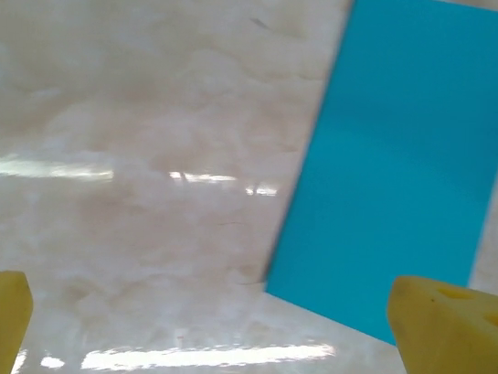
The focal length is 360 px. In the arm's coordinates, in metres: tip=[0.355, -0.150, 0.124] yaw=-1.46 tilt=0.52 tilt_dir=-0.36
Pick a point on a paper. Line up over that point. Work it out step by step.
Paper: pixel (396, 157)
Spot straight below the gripper: (160, 222)
Offset right in the image ≈ 0.149 m
Offset up in the image ≈ 0.037 m
Image right, in the arm's axes = (cos(yaw), sin(yaw)) = (cos(-1.46), sin(-1.46)) = (0.111, -0.994)
Image up, in the arm's axes = (-sin(yaw), cos(yaw)) = (0.994, 0.111)
Move = offset right × image right + offset up × image up = 0.149 × (0.111, -0.994) + 0.037 × (0.994, 0.111) = (0.053, -0.144) m
New position = tip + move = (0.355, -0.150) + (0.053, -0.144) = (0.408, -0.294) m
Length of the move = √(0.053² + (-0.144)²) = 0.153 m
Lined up before moving (within 0.02 m)? 0.153 ≥ 0.02, so no
